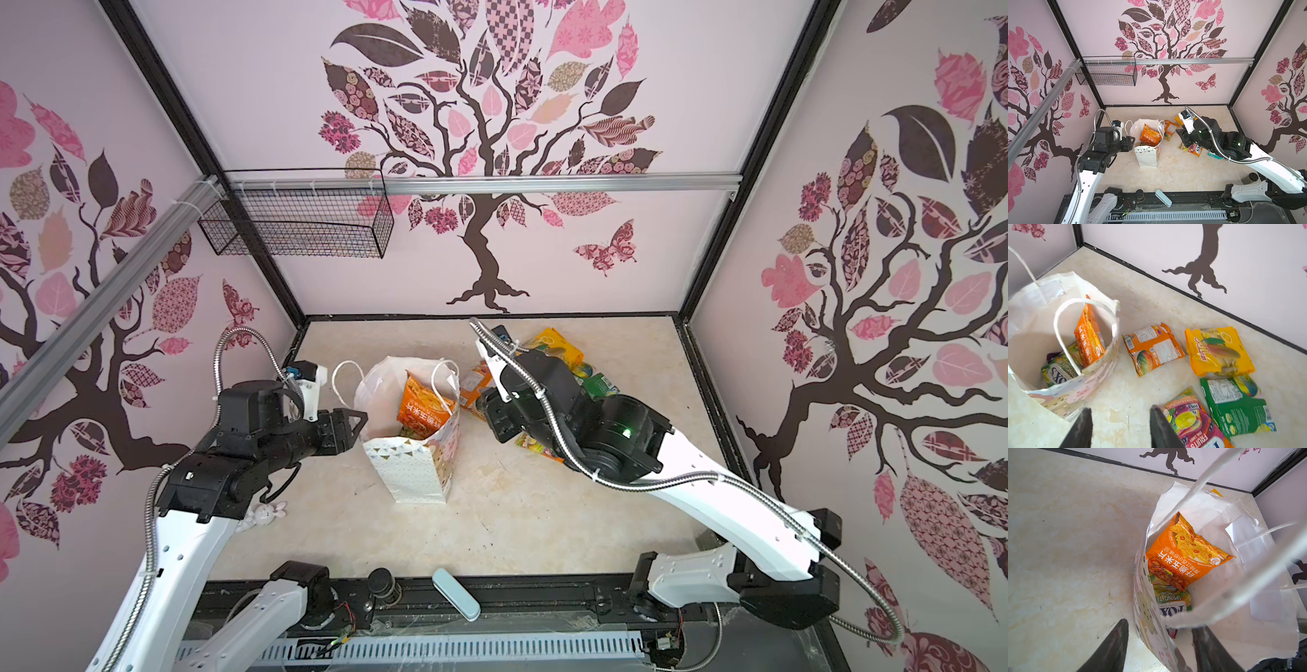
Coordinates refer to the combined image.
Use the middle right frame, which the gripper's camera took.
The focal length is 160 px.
By my estimate, point (1067, 234) is 67 centimetres from the camera.
Going straight from point (1264, 253) to point (1067, 234) covers 77 centimetres.
The depth at point (1264, 253) is 54 centimetres.
